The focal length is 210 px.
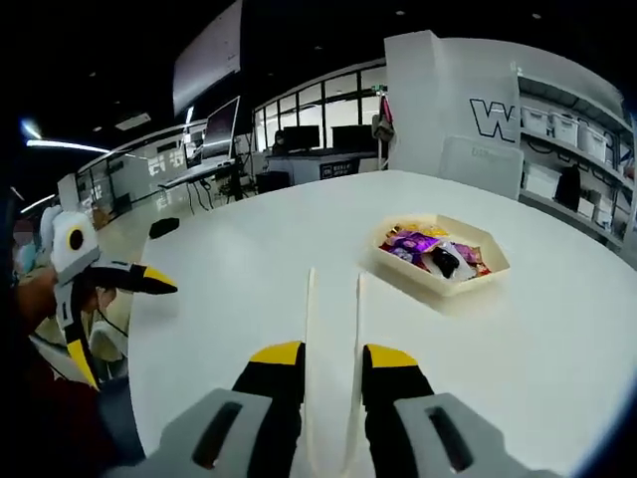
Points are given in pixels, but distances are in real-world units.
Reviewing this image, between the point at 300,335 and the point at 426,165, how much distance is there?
2.51 metres

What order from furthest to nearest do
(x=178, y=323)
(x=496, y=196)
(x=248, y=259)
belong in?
(x=496, y=196)
(x=248, y=259)
(x=178, y=323)

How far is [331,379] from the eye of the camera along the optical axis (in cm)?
14.3

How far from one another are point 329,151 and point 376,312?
99.17 inches

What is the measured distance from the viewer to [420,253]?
238mm

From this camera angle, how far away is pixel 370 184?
733mm

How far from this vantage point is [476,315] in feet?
0.60

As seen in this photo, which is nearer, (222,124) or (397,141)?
(222,124)

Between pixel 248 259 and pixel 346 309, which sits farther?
pixel 248 259

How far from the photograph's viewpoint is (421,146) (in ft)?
6.84

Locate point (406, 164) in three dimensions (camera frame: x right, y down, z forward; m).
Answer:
(0.926, -1.031, 2.305)

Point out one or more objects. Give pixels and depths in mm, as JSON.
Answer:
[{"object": "container", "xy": [440, 255], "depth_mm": 226}, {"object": "white table", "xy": [249, 259], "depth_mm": 306}]

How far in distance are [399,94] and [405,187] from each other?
2.15 meters

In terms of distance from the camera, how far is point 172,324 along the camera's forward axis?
18.3 centimetres

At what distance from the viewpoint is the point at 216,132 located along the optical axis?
0.65 meters

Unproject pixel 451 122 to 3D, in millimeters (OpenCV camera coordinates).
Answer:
(1331, -1395, 1726)

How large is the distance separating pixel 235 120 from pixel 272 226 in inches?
17.75

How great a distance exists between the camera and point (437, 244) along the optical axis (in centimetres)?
23.5
